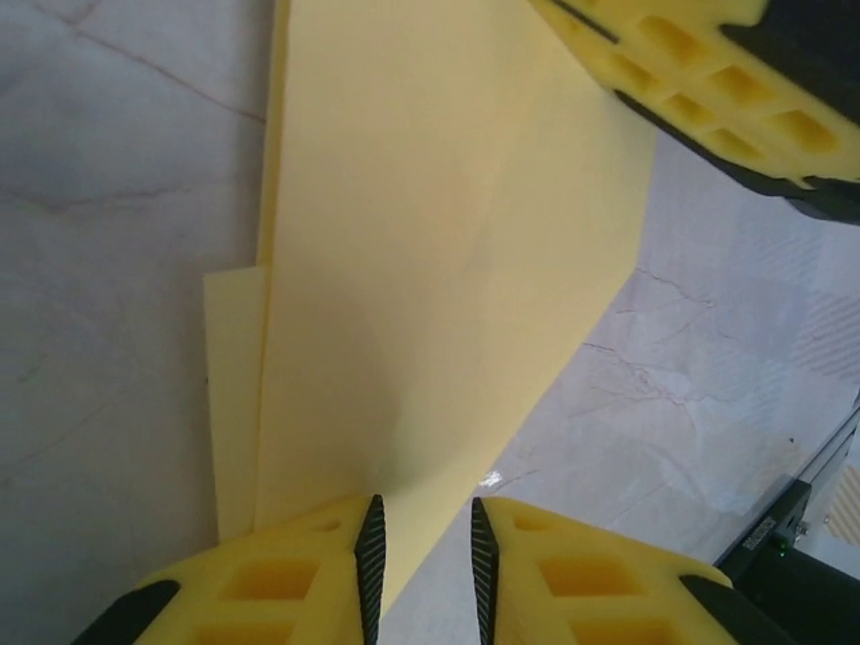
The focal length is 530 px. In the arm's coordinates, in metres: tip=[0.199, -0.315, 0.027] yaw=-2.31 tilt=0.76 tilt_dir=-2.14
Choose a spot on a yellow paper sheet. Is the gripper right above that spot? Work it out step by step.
Yellow paper sheet: at (464, 182)
Where the gripper would land: (391, 498)
Gap right in the image ≈ 0.017 m
Gap up in the image ≈ 0.057 m
Image right, in the arm's axes = (cos(yaw), sin(yaw)) = (cos(-2.31), sin(-2.31)) = (-0.674, -0.739)
Image up, in the arm's axes = (-sin(yaw), cos(yaw)) = (0.739, -0.674)
Move = gap right × image right + gap up × image up = 0.017 × (-0.674, -0.739) + 0.057 × (0.739, -0.674) = (0.031, -0.051) m
Goal = tip + move = (0.199, -0.315) + (0.031, -0.051) = (0.230, -0.366) m
Distance to move = √(0.031² + (-0.051)²) = 0.060 m
Lined up (within 0.02 m)? 0.060 ≥ 0.02, so no
